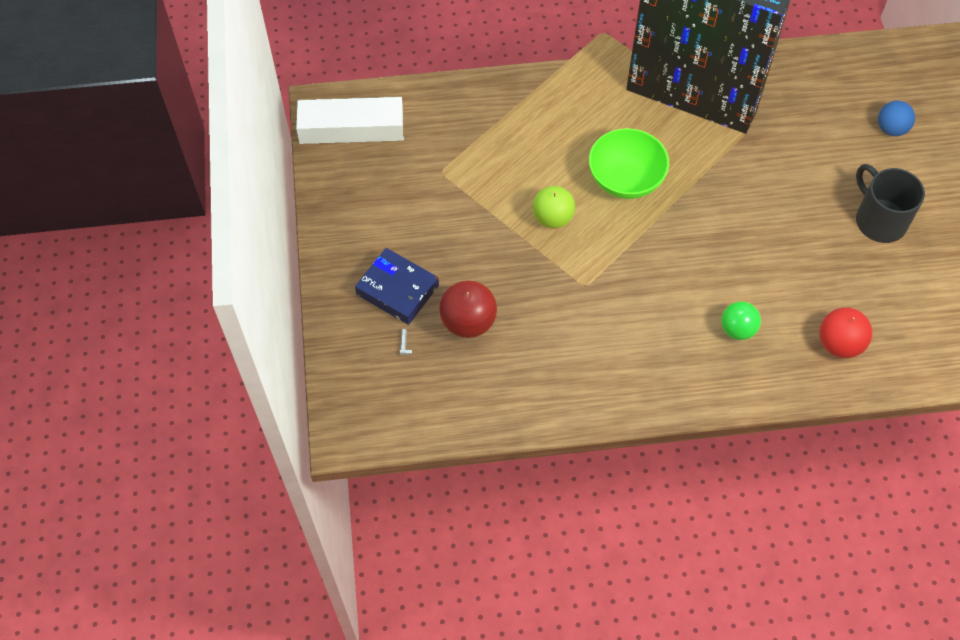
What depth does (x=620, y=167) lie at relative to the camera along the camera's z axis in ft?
6.544

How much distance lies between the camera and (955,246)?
6.323 feet

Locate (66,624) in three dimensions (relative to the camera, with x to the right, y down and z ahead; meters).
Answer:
(-0.858, 0.632, 2.609)

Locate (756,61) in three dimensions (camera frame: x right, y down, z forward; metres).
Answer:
(0.413, -0.386, 1.881)

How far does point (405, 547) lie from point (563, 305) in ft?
3.246

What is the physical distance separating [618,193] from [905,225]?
43.3cm

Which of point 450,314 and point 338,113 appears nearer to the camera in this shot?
point 450,314

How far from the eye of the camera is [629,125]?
2.038 meters

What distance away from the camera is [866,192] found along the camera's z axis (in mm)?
1904

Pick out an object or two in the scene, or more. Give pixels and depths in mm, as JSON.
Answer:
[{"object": "bowl", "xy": [628, 163], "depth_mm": 1998}, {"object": "ball", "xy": [741, 320], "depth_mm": 1808}]

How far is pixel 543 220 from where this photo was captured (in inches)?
75.27

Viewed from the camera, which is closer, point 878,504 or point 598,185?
point 598,185

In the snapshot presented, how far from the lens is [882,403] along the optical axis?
5.919ft

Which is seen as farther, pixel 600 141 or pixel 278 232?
pixel 600 141

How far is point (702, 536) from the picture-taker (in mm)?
2691

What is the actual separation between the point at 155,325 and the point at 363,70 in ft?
2.886

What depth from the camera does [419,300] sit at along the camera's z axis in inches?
73.10

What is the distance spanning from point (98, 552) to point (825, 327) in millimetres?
1648
